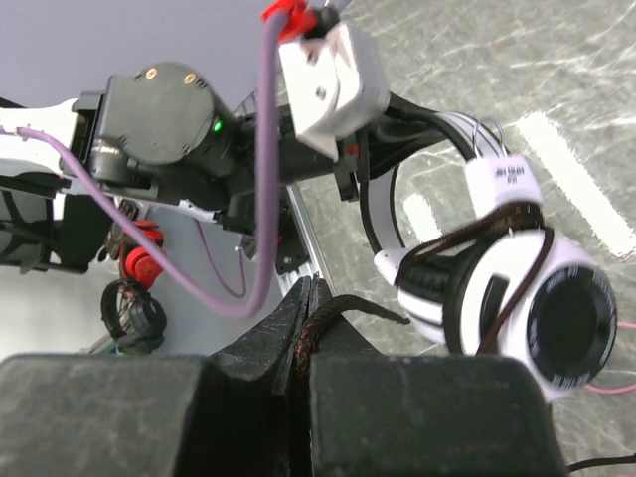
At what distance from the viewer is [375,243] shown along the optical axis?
34.1cm

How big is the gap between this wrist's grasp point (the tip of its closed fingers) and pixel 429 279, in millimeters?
132

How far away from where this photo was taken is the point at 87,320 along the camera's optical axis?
2.140 meters

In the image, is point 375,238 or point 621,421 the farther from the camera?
point 621,421

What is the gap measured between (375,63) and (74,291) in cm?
244.9

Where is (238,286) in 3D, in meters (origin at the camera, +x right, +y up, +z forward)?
(-0.166, -0.096, 0.743)

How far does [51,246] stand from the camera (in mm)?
2029

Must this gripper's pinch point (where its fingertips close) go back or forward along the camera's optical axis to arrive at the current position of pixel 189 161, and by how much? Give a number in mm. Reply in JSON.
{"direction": "forward", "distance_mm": 65}

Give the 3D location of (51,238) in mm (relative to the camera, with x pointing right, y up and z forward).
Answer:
(-1454, -14, 2050)

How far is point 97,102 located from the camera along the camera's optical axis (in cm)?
29.2

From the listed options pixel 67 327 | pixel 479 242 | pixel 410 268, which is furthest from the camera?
pixel 67 327

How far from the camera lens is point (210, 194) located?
0.882 feet

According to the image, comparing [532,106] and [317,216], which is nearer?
[532,106]

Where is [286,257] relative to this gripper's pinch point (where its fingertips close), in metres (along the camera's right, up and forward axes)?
(-0.060, -0.018, 0.516)

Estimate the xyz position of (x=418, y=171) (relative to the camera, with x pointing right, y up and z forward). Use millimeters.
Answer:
(133, 92, 554)

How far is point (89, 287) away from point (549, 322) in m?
2.412

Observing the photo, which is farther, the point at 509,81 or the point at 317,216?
the point at 317,216

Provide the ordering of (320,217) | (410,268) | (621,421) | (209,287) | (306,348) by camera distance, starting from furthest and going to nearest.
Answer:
(209,287) > (320,217) > (621,421) > (410,268) > (306,348)

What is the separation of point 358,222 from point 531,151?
253mm

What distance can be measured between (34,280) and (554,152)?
2497 millimetres

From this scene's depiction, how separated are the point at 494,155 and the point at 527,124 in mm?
291

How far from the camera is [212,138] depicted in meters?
0.211

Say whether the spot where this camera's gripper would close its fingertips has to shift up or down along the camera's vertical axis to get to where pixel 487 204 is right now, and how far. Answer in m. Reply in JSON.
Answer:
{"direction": "up", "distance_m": 0.037}

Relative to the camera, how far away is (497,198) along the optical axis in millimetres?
224

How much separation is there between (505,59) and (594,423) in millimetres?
436

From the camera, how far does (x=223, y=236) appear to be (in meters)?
0.794

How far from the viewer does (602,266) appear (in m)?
0.404
